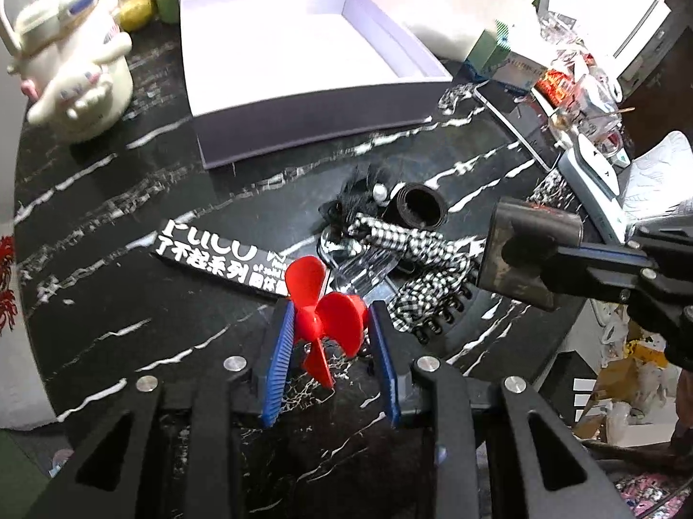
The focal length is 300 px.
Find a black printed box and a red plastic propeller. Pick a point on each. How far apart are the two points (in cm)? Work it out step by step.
Black printed box: pixel (219, 255), depth ≈ 17.4 cm
Red plastic propeller: pixel (325, 310), depth ≈ 11.1 cm
Difference across the image ≈ 6.8 cm
Depth difference = 17.4 - 11.1 = 6.3 cm
Straight-line distance = sqrt(difference across the image^2 + depth difference^2) = sqrt(6.8^2 + 6.3^2) = 9.3 cm
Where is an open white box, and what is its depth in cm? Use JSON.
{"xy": [301, 51], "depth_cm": 28.6}
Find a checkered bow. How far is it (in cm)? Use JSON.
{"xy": [437, 284], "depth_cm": 18.9}
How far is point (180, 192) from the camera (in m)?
0.20
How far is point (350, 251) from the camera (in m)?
0.20
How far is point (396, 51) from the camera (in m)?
0.28
